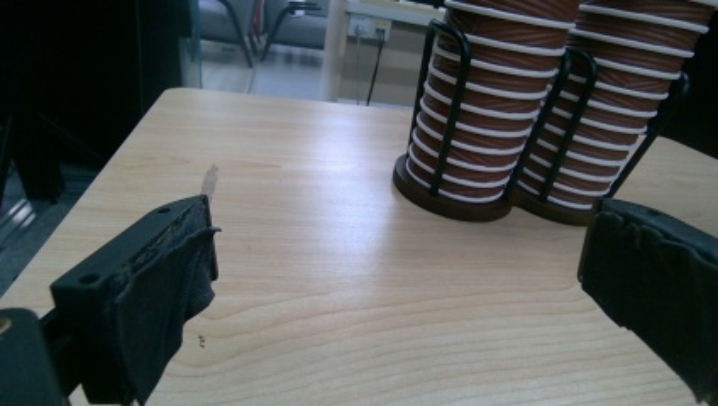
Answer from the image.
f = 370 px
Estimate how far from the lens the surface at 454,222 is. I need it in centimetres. 28.8 cm.
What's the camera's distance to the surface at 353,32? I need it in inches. 59.5 in.
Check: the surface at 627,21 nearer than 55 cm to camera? Yes.
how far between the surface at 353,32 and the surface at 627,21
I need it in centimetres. 140.4 cm.
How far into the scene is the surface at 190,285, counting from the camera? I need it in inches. 3.0 in.
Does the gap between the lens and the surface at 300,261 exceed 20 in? No.
